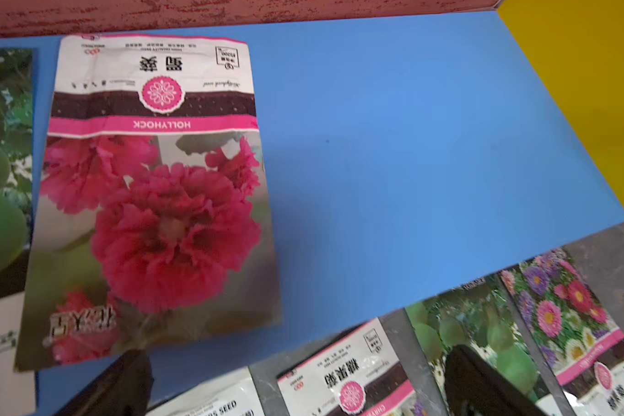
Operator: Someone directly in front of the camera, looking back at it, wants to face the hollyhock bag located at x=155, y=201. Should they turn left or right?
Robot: right
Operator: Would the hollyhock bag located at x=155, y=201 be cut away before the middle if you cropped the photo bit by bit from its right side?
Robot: no
